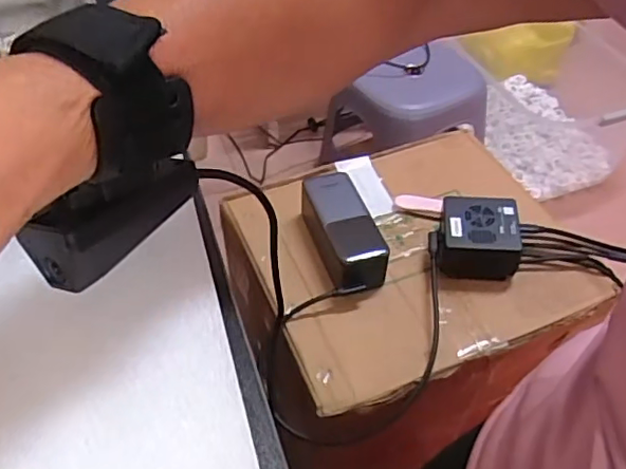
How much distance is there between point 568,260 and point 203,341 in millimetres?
493

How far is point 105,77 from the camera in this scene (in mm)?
182

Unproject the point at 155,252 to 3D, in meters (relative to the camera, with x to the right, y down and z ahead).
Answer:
(-0.070, 0.008, 0.274)

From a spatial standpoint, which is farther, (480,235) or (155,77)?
(480,235)

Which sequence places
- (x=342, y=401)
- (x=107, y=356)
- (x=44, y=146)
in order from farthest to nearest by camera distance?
(x=342, y=401)
(x=107, y=356)
(x=44, y=146)

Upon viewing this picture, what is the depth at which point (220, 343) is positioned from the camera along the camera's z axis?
24.3cm

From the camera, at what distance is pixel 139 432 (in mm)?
221

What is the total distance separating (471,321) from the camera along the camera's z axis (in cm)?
58.6

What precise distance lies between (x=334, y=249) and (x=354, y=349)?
0.326ft

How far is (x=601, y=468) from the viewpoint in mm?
275

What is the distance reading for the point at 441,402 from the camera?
59.4 cm

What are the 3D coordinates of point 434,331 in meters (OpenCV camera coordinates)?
(0.118, 0.094, 0.583)

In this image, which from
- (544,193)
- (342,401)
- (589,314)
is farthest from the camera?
(544,193)

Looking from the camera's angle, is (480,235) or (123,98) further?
(480,235)

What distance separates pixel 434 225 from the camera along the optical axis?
0.67 m

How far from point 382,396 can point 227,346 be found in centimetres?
32.1

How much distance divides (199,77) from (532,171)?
4.407 feet

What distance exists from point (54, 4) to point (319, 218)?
30.2 centimetres

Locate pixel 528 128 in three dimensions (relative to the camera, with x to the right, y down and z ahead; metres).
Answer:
(0.549, -0.271, 1.510)

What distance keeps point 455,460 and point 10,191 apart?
1.228 ft

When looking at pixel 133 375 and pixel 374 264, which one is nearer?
pixel 133 375

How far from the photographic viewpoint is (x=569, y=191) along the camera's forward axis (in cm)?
141.6

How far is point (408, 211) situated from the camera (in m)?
0.68
